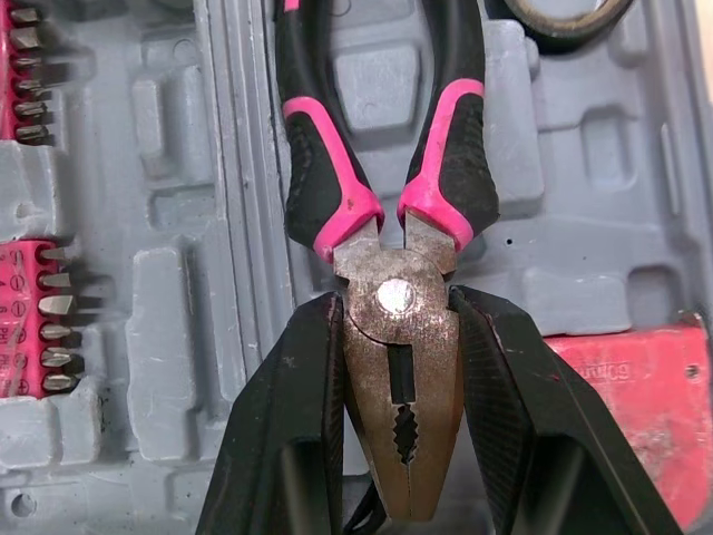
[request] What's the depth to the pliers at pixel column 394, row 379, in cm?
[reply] 8.8 cm.
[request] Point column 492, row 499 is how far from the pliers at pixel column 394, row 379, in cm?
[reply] Roughly 2.7 cm in a straight line.
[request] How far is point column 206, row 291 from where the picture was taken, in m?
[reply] About 0.126 m.
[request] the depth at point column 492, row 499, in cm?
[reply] About 7.3 cm from the camera.
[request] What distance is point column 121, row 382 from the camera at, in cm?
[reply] Point column 121, row 382 sits about 12.9 cm away.
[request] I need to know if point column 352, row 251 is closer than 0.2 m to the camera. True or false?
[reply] true
